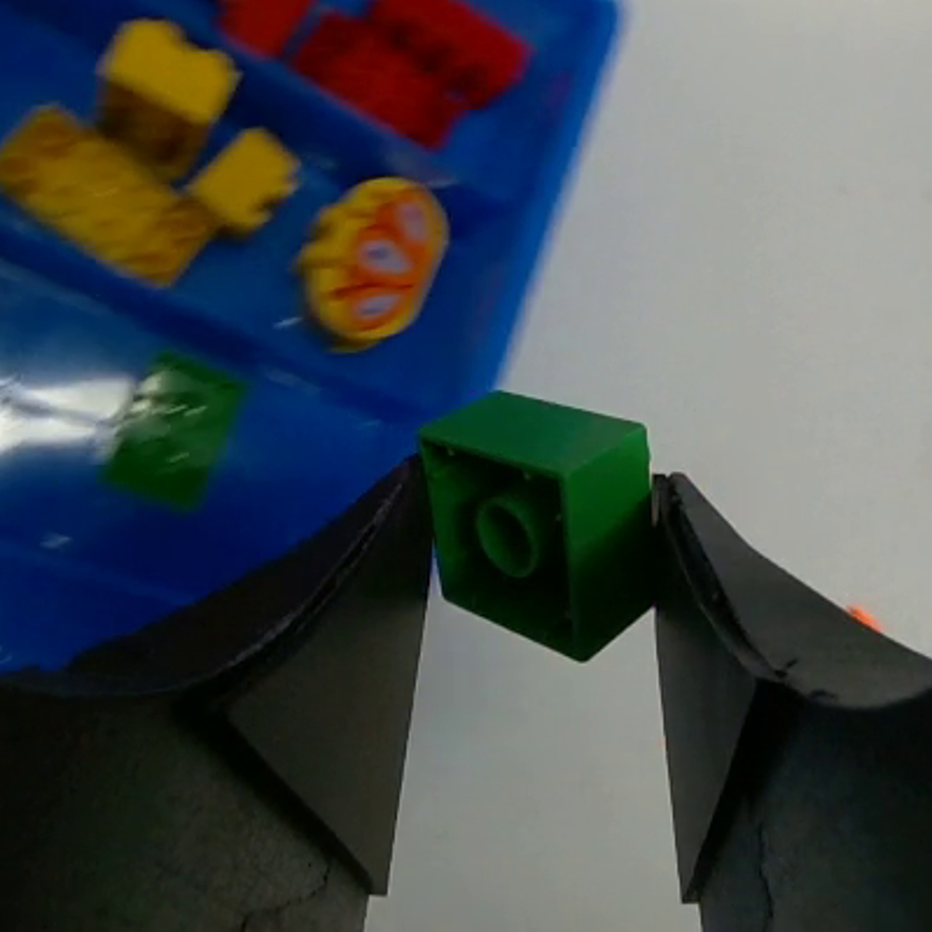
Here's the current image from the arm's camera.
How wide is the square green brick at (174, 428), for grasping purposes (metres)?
approximately 0.033m
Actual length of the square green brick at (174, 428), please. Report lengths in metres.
approximately 0.048m
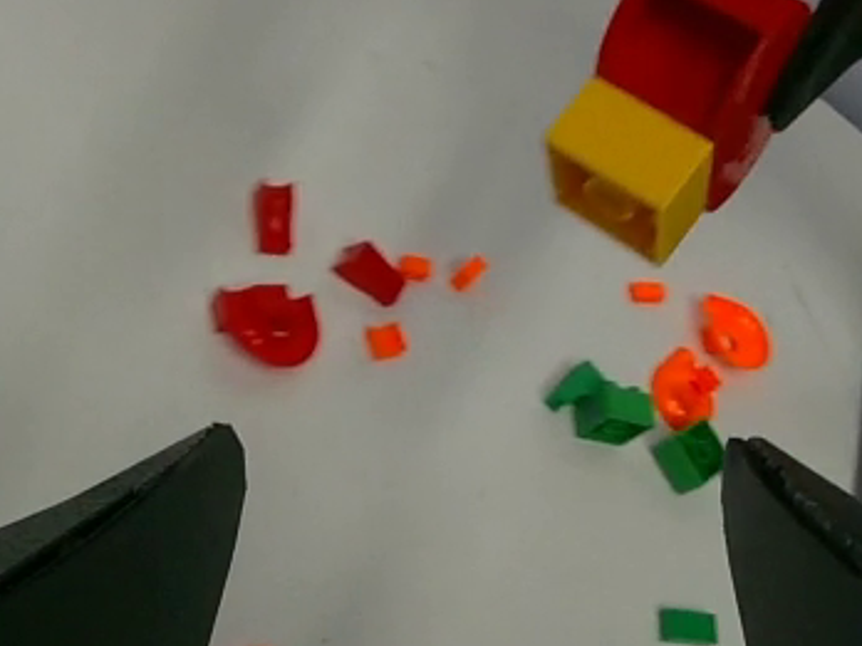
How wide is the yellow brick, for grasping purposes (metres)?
approximately 0.038m
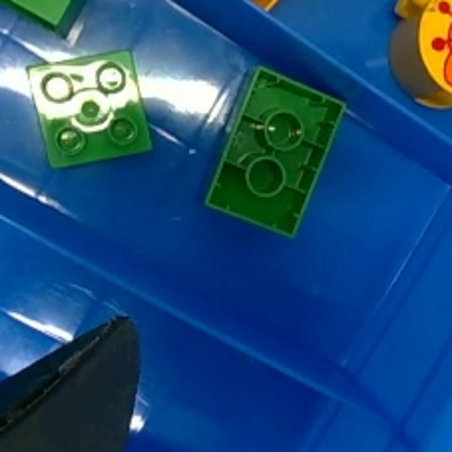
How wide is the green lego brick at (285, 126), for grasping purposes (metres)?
approximately 0.033m
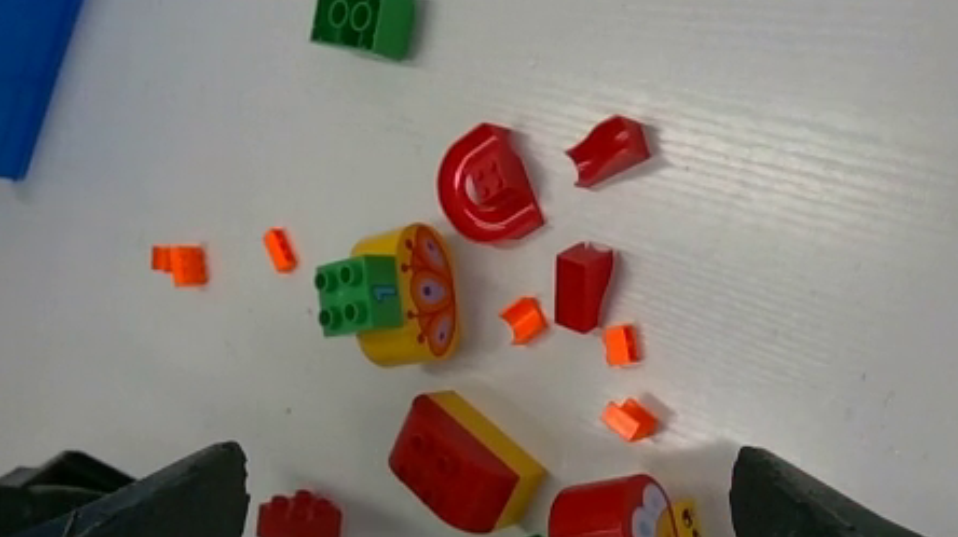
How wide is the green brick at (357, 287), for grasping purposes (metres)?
approximately 0.035m
